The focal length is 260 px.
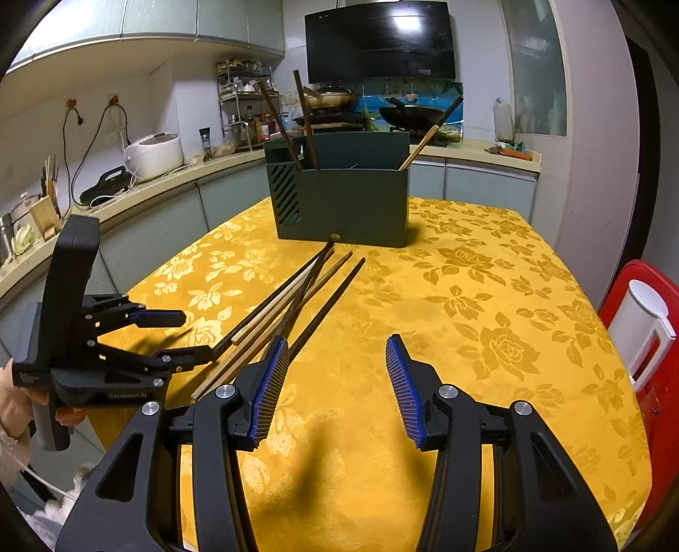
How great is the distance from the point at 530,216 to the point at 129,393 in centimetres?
117.6

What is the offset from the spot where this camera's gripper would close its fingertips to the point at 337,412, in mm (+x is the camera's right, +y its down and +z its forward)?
(-1, 55, 34)

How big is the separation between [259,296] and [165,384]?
0.163 m

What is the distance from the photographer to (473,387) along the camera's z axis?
0.166 meters

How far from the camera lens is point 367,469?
126 millimetres

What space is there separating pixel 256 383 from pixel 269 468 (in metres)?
0.091

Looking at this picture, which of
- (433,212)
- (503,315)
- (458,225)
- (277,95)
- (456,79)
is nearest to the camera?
(503,315)

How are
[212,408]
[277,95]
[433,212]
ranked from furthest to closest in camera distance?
[277,95] → [433,212] → [212,408]

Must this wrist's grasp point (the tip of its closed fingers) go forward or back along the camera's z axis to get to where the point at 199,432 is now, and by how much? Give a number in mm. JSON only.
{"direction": "back", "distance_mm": 72}

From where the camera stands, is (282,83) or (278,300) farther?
(282,83)

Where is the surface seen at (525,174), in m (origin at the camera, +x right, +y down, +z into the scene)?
(0.708, -0.392, 0.737)

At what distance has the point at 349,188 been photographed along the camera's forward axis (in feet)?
1.111

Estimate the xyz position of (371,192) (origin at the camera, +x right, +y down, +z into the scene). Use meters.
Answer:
(0.045, -0.115, 0.332)

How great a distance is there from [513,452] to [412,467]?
0.097 metres

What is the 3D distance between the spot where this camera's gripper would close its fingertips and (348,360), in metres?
0.080

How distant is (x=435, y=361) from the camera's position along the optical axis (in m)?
0.193

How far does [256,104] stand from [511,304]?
1.655 meters

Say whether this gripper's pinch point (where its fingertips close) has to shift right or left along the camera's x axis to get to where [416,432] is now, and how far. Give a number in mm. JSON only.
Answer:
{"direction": "right", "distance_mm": 23}

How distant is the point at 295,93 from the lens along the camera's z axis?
1.388 meters

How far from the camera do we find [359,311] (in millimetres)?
254

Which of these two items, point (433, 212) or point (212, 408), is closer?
point (212, 408)

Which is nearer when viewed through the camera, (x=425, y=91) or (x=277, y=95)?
(x=425, y=91)

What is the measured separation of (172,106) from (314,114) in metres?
0.756

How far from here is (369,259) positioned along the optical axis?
1.121ft

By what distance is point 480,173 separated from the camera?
2.681 feet

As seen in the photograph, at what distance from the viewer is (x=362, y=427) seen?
15.2 centimetres

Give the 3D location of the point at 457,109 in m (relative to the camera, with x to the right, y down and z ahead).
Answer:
(0.666, -0.937, 1.113)
